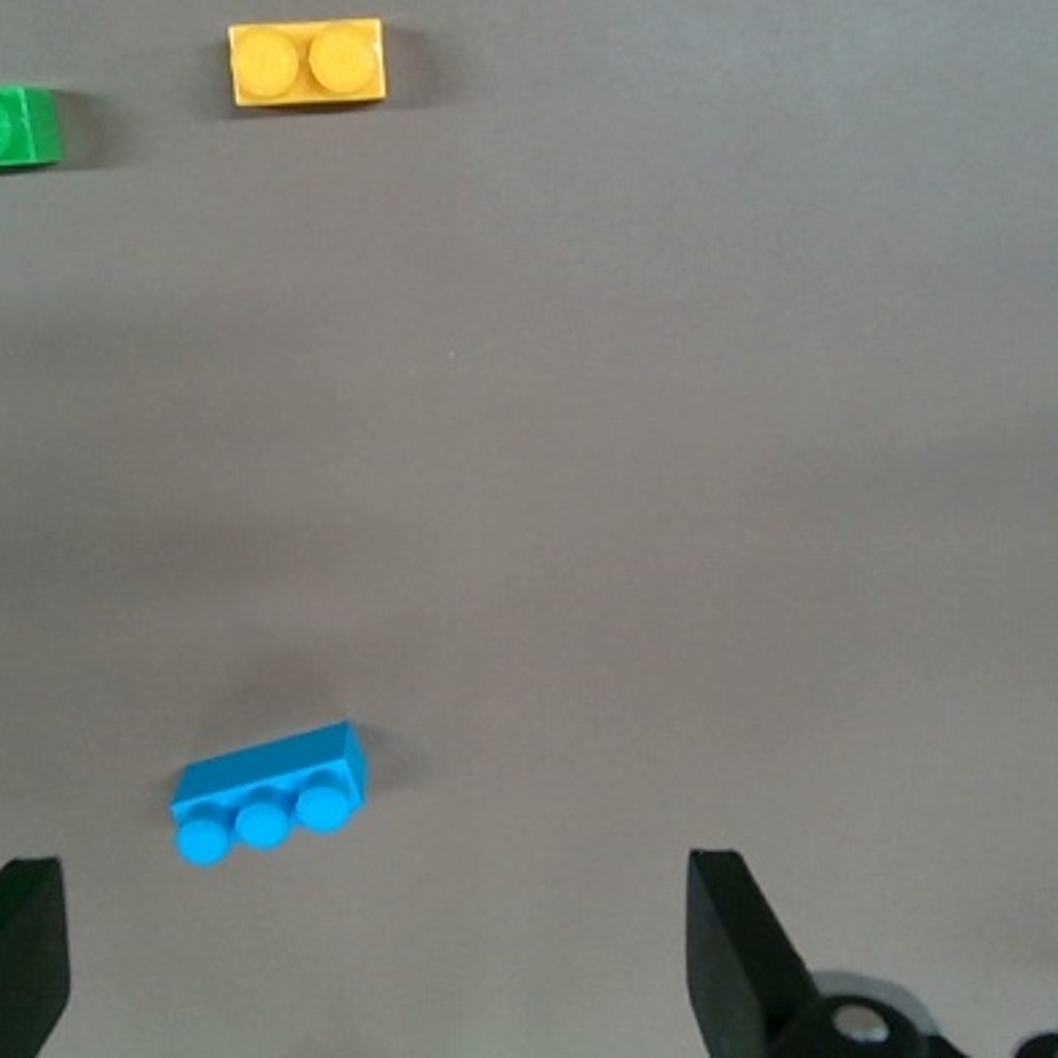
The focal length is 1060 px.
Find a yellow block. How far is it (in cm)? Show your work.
Location: (286, 63)
Endpoints: (230, 66), (382, 59)
Span in the image = √((382 - 230)² + (66 - 59)²) = 152 px
Physical span ≈ 6.0 cm
Distance = focal length × physical span / span in the image = 1060 × 6.0 / 152 = 41.8 cm
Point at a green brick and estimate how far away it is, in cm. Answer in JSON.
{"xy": [1, 126], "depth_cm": 42.4}
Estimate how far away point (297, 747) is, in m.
0.558
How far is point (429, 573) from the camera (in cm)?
54.3
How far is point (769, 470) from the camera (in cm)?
53.2
